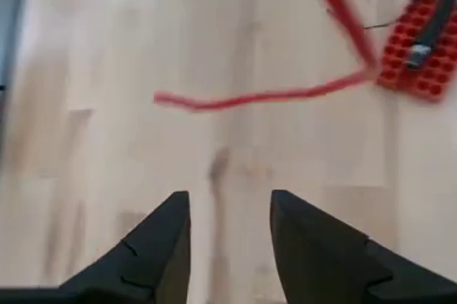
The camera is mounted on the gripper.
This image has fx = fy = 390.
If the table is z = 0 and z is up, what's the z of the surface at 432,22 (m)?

0.02 m.

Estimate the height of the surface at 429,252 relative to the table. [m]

0.00 m.

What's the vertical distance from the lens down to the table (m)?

0.29 m.

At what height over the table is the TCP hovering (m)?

0.19 m.

